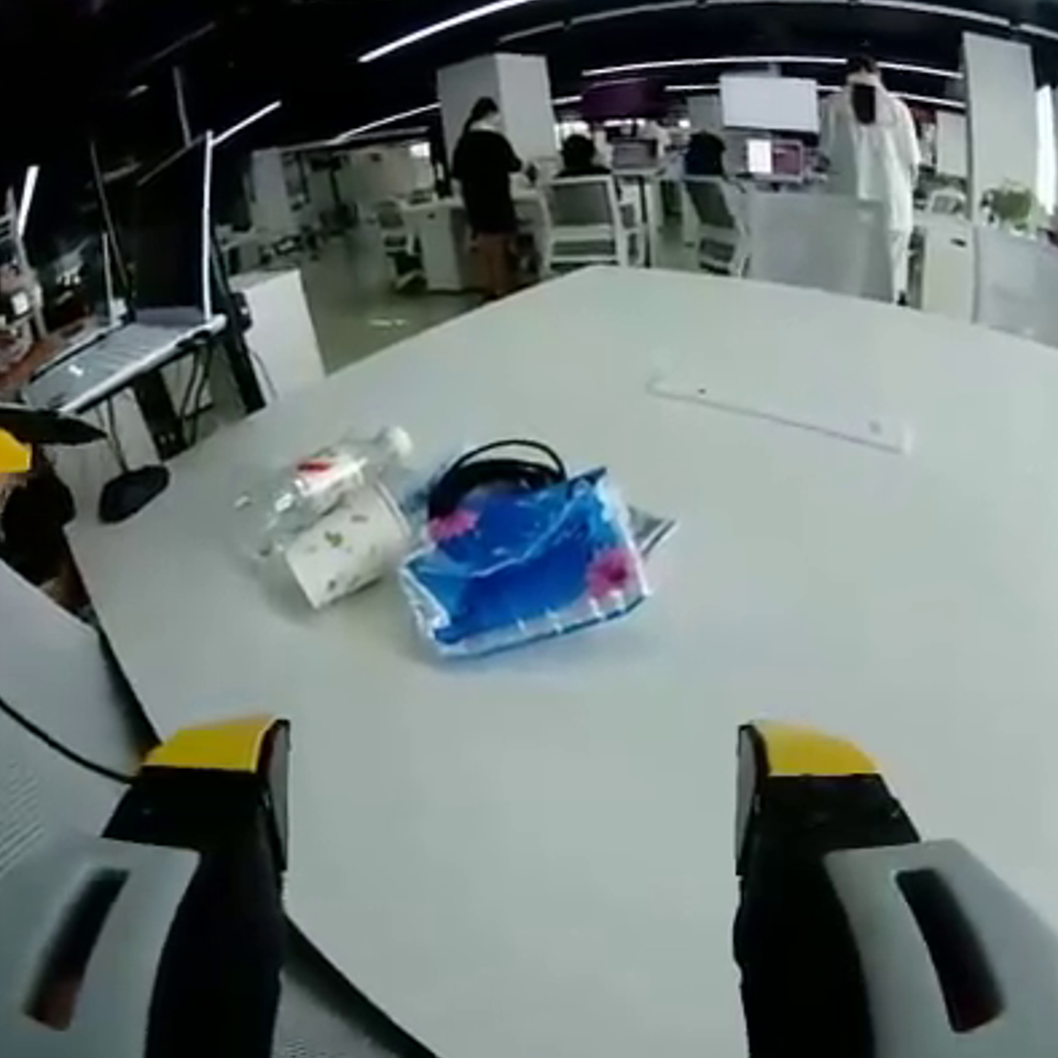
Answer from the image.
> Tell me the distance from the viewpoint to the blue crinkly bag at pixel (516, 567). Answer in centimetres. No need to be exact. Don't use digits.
Thirty-three centimetres
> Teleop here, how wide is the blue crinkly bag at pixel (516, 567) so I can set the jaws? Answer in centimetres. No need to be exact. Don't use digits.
Fourteen centimetres
